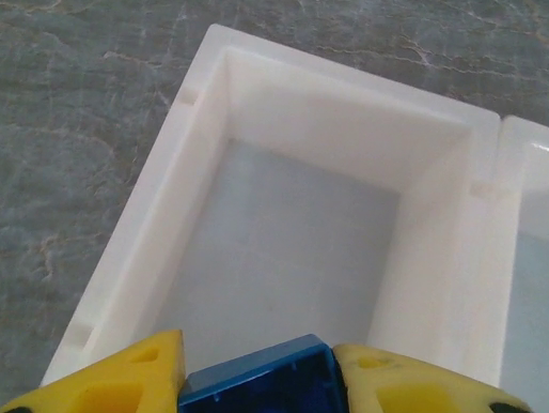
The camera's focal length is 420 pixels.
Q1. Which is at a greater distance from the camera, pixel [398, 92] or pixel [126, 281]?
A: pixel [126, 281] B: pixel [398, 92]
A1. B

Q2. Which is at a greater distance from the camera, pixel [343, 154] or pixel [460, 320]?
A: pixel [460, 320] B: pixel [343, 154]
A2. B

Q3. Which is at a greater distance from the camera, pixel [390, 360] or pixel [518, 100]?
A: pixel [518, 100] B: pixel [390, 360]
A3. A

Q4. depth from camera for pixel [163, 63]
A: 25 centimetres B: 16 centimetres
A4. A

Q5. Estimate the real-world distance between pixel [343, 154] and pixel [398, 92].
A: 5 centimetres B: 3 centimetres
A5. A

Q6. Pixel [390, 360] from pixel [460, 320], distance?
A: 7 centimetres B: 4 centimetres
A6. A

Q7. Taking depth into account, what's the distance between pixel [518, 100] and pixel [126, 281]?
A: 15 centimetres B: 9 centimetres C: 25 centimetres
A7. C

